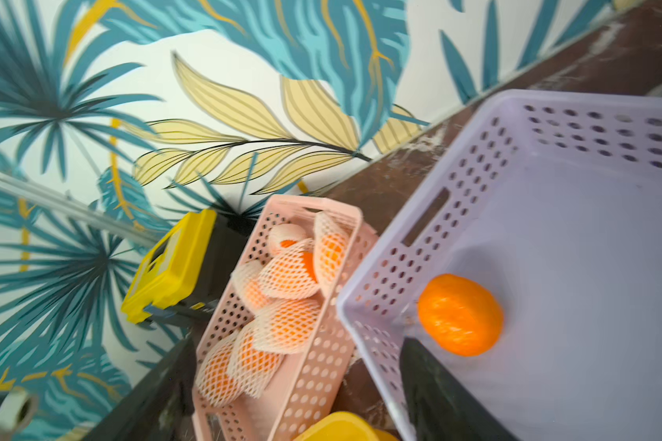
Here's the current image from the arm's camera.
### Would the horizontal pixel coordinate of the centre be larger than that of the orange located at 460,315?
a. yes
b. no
b

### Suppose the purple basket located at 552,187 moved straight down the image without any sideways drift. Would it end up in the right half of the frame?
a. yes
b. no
a

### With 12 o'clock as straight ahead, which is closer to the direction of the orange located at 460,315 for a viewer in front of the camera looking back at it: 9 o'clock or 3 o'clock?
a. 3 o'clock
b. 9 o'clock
b

